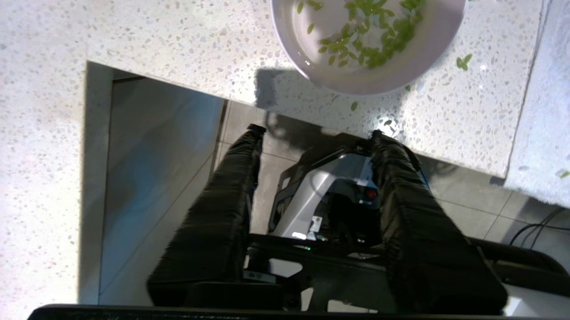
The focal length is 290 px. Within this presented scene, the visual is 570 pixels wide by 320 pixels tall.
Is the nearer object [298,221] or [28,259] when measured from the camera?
[28,259]

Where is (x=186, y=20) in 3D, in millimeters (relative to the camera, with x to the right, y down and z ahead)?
(-82, -118, 236)

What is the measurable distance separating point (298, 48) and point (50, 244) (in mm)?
331

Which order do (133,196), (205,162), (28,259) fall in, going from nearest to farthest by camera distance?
(28,259)
(133,196)
(205,162)

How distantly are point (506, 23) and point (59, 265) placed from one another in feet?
1.624

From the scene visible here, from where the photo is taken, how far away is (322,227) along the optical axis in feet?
3.670

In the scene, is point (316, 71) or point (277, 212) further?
point (277, 212)

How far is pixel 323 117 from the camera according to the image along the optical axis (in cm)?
25.8

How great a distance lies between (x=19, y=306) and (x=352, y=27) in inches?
18.91

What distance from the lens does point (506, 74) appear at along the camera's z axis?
237mm

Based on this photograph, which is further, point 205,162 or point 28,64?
point 205,162

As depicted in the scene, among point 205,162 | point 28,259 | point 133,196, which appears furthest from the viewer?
point 205,162

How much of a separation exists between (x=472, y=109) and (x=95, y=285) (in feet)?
1.600

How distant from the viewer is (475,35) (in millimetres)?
227

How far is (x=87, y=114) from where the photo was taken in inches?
10.32

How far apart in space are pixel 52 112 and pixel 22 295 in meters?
0.236

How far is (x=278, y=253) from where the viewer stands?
0.895 feet

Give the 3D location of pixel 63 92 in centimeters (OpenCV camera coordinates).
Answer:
(-19.6, -6.2, 25.2)

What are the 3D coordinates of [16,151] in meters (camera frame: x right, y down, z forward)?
(-0.255, -0.011, 0.270)

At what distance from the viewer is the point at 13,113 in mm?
258

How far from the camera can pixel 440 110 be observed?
0.250 m

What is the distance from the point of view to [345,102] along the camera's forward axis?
25.2cm

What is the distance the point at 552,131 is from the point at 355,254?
20.5cm
